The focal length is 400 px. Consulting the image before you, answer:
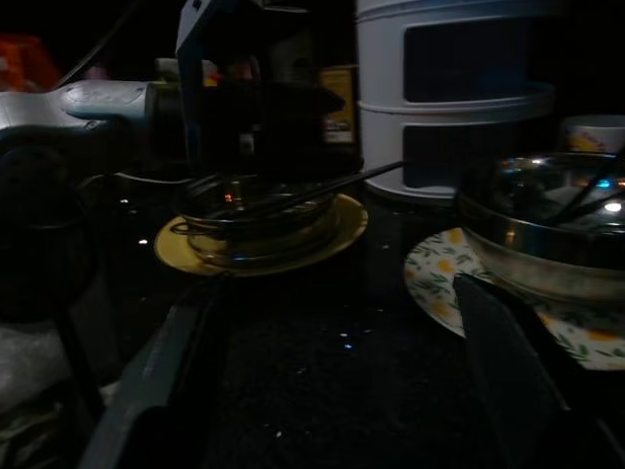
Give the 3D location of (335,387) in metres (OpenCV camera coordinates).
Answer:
(0.013, 0.089, 0.232)

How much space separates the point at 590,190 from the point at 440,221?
15.8 centimetres

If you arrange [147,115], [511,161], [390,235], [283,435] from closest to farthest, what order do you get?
[283,435], [147,115], [511,161], [390,235]

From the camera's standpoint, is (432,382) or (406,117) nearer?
(432,382)

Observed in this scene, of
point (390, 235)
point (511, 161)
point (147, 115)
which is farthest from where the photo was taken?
point (390, 235)

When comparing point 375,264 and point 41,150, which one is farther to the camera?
point 375,264

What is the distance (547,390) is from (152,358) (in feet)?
0.22

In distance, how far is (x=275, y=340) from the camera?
0.28 metres

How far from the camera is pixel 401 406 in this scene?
216 mm

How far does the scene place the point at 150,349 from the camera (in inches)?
2.85

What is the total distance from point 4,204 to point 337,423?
22.1cm

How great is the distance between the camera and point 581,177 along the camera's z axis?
312 millimetres

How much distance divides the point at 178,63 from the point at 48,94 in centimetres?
9.8

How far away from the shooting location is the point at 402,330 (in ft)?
0.89

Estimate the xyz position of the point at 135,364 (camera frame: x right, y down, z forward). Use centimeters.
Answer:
(-3.1, 2.3, 6.9)

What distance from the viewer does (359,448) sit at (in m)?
0.20

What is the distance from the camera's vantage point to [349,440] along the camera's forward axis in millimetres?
200

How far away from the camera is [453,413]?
209mm

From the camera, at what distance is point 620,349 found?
221 mm

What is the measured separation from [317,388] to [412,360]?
6.1 centimetres

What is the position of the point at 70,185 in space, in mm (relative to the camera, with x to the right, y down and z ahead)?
(-148, -30, 240)

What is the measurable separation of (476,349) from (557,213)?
0.857 ft
